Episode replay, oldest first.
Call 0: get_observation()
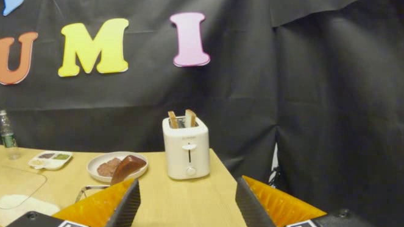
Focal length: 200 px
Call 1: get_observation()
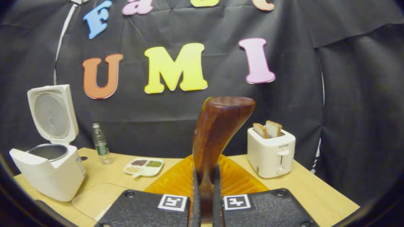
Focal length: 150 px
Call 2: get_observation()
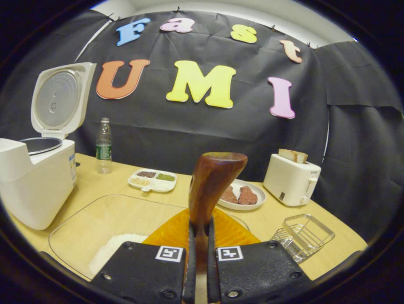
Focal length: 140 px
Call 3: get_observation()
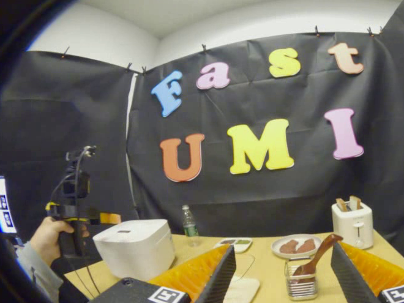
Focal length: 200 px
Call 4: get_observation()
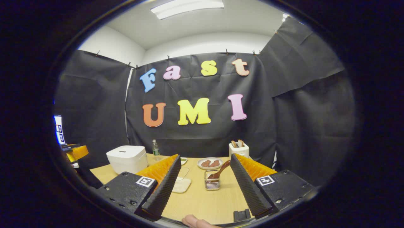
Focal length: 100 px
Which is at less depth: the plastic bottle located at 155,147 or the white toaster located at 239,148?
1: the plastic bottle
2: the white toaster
2
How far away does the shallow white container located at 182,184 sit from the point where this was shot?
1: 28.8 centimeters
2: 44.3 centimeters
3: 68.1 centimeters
2
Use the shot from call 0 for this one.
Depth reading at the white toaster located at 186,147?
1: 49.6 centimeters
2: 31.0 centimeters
1
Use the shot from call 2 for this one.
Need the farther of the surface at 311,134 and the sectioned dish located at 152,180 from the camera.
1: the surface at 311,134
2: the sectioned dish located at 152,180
1
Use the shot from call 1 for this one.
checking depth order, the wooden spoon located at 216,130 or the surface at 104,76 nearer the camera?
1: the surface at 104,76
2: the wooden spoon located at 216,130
2
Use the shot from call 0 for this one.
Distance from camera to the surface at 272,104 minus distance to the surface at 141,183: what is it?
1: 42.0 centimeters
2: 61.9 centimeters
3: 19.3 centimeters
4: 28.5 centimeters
1
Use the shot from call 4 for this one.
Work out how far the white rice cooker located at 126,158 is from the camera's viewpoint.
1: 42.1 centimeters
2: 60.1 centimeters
1
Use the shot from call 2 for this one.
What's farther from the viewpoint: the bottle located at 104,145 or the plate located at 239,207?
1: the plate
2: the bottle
2
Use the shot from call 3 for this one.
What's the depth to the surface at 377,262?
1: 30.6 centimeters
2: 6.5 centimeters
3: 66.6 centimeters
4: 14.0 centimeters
2
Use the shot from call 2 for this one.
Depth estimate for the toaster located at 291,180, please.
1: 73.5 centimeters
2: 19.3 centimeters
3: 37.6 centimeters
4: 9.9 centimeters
3
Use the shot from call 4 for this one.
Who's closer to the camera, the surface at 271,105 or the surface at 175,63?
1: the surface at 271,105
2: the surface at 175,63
1
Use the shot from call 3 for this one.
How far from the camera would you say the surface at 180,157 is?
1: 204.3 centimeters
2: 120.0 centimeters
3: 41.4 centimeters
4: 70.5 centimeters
2
